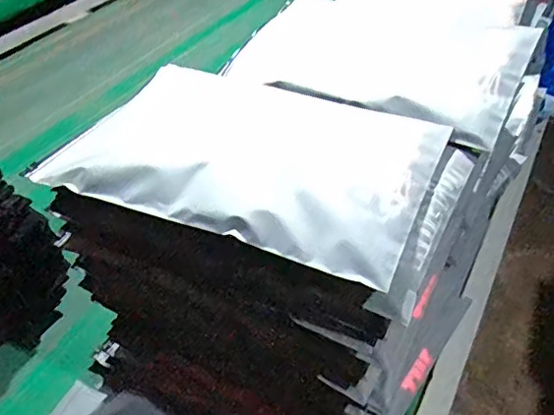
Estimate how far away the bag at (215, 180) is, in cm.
54.4
